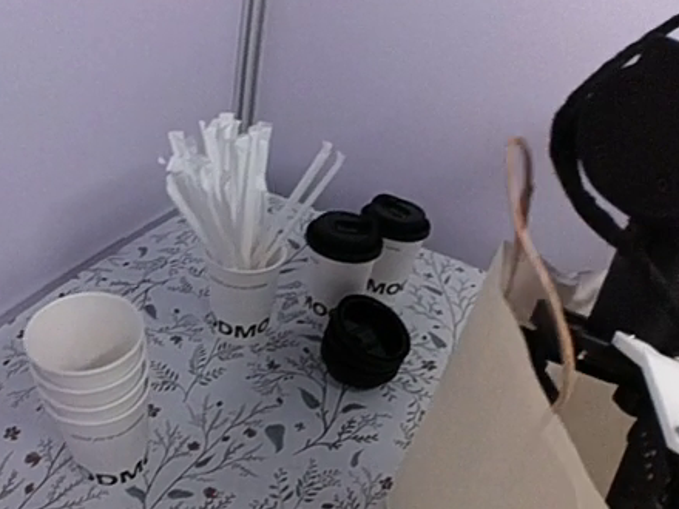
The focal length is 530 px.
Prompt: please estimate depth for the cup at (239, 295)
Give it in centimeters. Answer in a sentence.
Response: The z-distance from the camera to the cup at (239, 295) is 53.2 centimeters.

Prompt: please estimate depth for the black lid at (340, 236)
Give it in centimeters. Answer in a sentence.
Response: The z-distance from the camera to the black lid at (340, 236) is 56.6 centimeters.

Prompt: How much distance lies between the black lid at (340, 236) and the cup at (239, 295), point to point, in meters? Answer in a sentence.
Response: The direct distance between the black lid at (340, 236) and the cup at (239, 295) works out to 0.126 meters.

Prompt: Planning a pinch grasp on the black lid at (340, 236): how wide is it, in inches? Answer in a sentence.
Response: Width-wise, the black lid at (340, 236) comes in at 3.2 inches.

